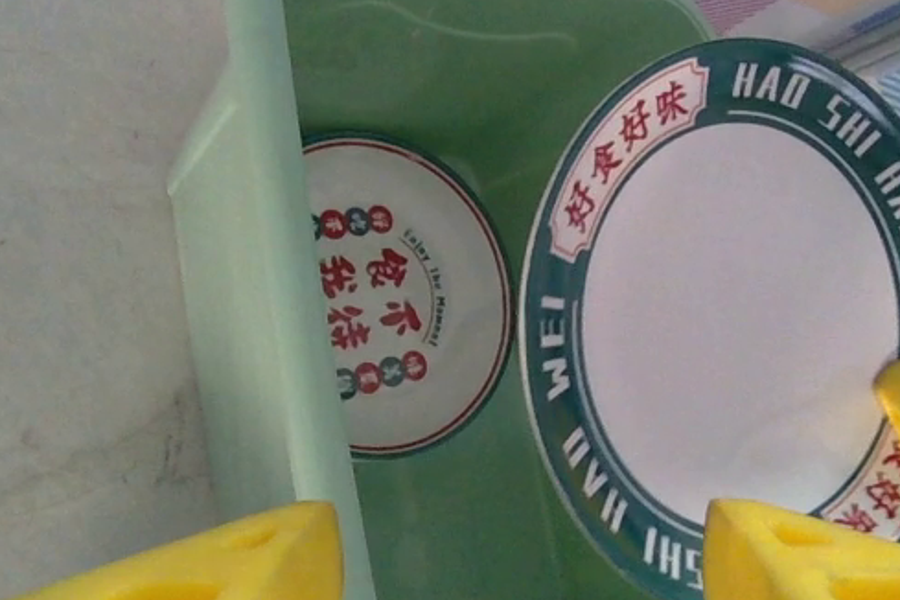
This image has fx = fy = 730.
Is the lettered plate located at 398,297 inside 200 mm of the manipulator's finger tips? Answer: No.
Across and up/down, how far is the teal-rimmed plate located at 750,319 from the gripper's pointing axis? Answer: Right: 80 mm, down: 52 mm.
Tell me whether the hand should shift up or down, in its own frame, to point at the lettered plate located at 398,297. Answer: Down.
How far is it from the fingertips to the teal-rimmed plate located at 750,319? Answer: Roughly 174 mm.
